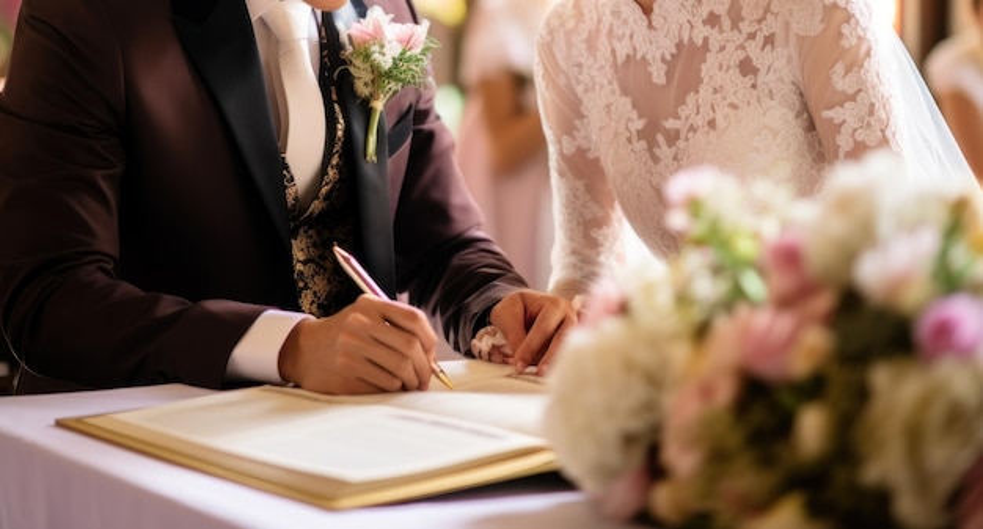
Which is farther from the spot the photo was taken from, the gold-framed folder at (x=347, y=437) or the spot at pixel (x=73, y=68)? Reply in plain English.
Answer: Ranking the gold-framed folder at (x=347, y=437) and the spot at pixel (x=73, y=68) by depth, the farther comes out as the spot at pixel (x=73, y=68).
How far is the spot at pixel (x=281, y=90) beyond the spot at pixel (x=878, y=412) as seen from the camera? (Unit: meters) Reply in plain English.
Answer: The depth of the spot at pixel (x=281, y=90) exceeds that of the spot at pixel (x=878, y=412) by 1.1 meters.
distance camera the spot at pixel (x=933, y=201)
(Unit: meters) Reply in plain English.
Answer: The depth of the spot at pixel (x=933, y=201) is 1.2 meters.
